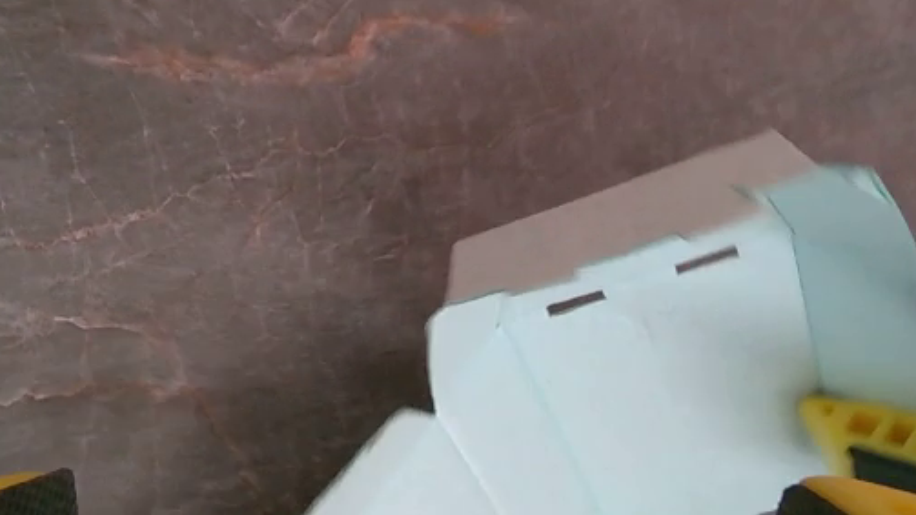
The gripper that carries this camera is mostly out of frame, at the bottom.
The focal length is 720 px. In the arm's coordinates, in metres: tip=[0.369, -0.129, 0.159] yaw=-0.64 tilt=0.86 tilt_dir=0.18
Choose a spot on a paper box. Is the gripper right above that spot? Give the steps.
Paper box: at (632, 337)
Where the gripper would land: (125, 419)
Gap right in the picture ≈ 0.153 m
Gap up in the picture ≈ 0.022 m
Picture right, in the arm's axes = (cos(yaw), sin(yaw)) = (cos(-0.64), sin(-0.64)) = (0.802, -0.597)
Picture up, in the arm's axes = (-sin(yaw), cos(yaw)) = (0.597, 0.802)
Move = gap right × picture right + gap up × picture up = 0.153 × (0.802, -0.597) + 0.022 × (0.597, 0.802) = (0.136, -0.074) m
New position = tip + move = (0.369, -0.129) + (0.136, -0.074) = (0.505, -0.203) m
Length of the move = √(0.136² + (-0.074)²) = 0.155 m
Lined up (within 0.02 m)? 0.155 ≥ 0.02, so no
